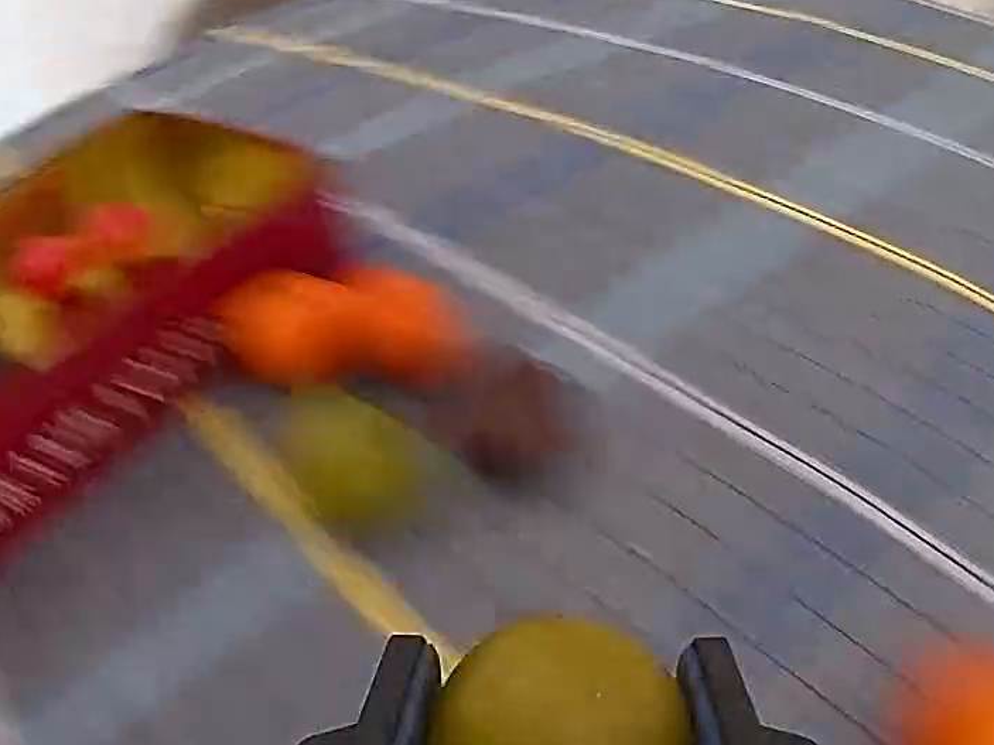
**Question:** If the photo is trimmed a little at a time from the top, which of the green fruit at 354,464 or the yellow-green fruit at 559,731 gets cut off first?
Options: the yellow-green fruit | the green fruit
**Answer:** the green fruit

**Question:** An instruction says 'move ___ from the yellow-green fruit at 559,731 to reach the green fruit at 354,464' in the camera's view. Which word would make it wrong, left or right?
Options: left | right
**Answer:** right

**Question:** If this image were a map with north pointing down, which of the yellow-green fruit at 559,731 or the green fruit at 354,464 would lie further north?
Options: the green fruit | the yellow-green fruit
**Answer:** the yellow-green fruit

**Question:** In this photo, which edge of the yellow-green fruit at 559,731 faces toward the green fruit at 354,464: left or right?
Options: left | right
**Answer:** left

